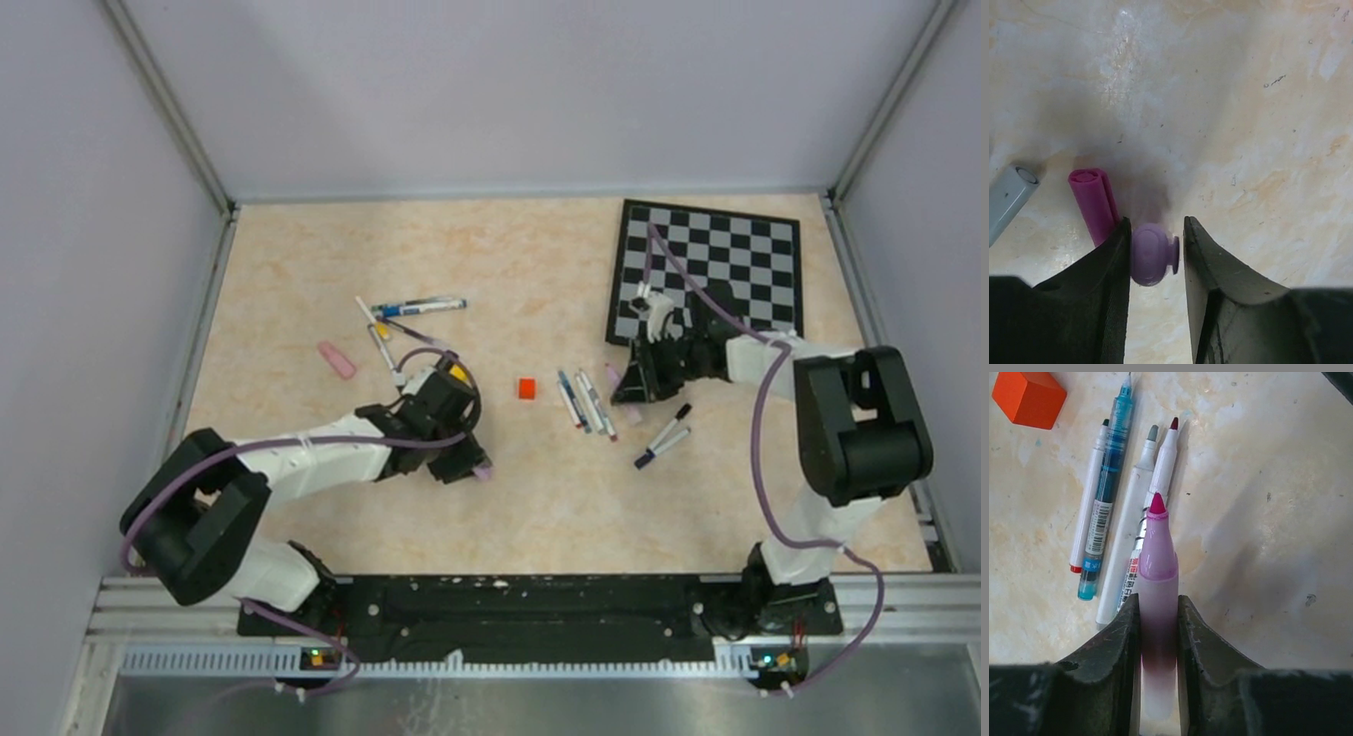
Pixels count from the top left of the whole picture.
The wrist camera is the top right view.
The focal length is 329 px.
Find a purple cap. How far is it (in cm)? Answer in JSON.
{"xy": [1153, 256], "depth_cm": 12.9}
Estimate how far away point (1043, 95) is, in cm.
10.5
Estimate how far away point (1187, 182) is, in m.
0.154
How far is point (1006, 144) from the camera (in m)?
0.109
